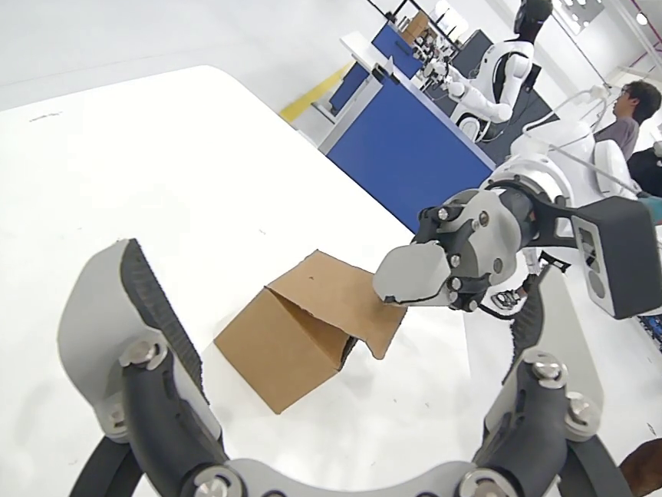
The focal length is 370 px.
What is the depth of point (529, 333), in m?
0.096
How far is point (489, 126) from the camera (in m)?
2.358
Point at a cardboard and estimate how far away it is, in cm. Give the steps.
Location: (291, 339)
Edges: (271, 283), (343, 364)
Apparent size = sqrt((343 - 271)^2 + (364 - 283)^2) = 108 px
Real size ≈ 7.7 cm
Depth = focal length * real size / apparent size = 370 * 7.7 / 108 = 26.4 cm
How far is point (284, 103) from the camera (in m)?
2.603
